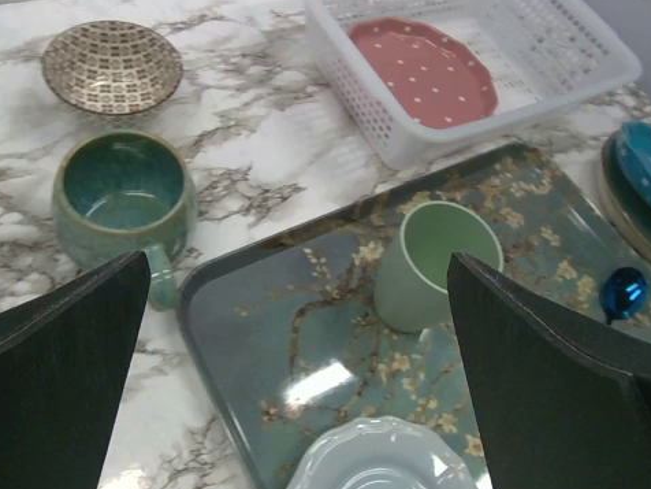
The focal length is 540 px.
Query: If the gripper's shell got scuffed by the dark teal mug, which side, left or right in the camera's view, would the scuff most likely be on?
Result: left
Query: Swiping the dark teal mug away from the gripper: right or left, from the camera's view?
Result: left
